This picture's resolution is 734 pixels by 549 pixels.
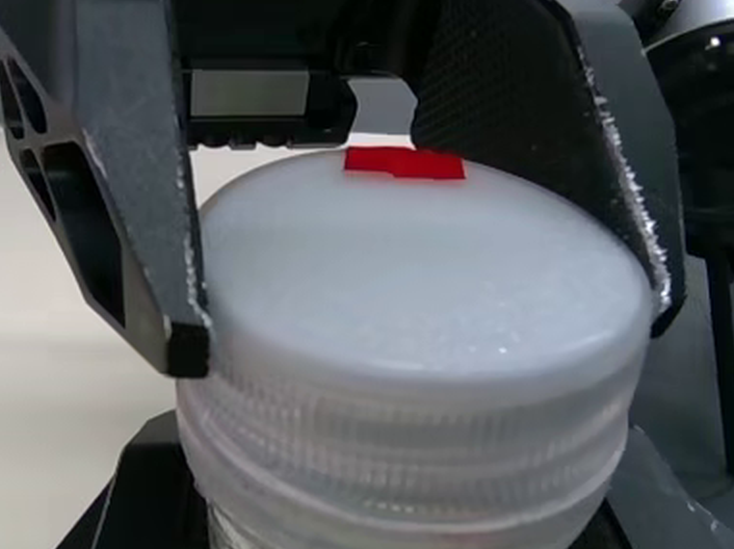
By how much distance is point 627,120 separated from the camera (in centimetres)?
7.5

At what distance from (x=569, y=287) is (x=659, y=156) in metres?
0.02

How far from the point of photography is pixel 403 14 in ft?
0.38

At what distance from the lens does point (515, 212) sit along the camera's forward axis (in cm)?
6.5

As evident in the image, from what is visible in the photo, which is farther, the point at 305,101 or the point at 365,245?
the point at 305,101

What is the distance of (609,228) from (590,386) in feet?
0.07

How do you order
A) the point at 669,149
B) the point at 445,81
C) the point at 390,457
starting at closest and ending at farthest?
the point at 390,457, the point at 669,149, the point at 445,81

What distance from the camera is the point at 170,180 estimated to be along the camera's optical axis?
6.1 cm

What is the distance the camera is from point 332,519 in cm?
5.1

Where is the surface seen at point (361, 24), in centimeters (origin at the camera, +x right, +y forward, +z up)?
(-0.1, 11.9, 3.8)

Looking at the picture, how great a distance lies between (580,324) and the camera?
0.06 meters

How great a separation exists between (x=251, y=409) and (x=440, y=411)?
0.047 feet

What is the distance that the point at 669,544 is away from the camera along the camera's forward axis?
6.2 cm

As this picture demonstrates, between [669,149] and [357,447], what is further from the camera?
[669,149]

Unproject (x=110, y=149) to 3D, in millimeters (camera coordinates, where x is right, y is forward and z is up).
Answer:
(-21, 61, 10)

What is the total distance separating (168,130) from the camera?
2.51 inches

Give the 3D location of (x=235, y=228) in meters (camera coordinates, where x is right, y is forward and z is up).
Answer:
(-0.011, 0.065, 0.004)

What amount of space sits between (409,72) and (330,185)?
0.188 ft

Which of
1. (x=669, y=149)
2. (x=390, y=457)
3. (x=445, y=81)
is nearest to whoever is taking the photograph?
(x=390, y=457)

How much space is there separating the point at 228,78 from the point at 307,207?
0.06 m

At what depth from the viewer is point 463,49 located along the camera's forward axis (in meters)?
0.11

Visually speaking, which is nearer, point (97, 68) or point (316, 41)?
point (97, 68)

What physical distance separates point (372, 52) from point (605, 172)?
0.06 m
